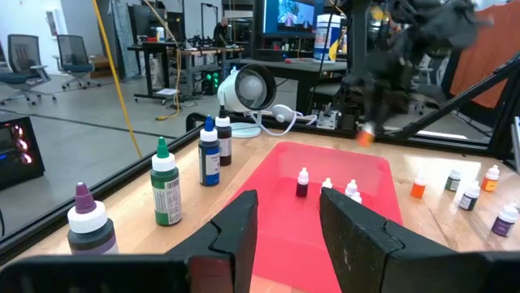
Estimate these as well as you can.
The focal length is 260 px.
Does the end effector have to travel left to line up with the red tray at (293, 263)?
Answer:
no
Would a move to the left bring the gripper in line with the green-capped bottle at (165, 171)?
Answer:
yes
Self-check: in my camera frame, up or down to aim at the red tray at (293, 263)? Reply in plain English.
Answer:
For pointing at the red tray at (293, 263), the required shift in the wrist image is down.
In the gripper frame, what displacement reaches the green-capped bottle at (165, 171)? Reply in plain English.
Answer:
In the gripper's own frame, the offset from the fingertips to the green-capped bottle at (165, 171) is 0.129 m to the left, 0.078 m down and 0.194 m forward.
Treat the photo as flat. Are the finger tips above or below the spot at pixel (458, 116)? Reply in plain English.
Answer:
In the photo, the finger tips are below the spot at pixel (458, 116).
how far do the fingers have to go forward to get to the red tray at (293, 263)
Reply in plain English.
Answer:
Only counting the approach direction, the red tray at (293, 263) is forward of the fingertip plane by 0.112 m.
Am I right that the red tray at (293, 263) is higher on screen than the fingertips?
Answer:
No.
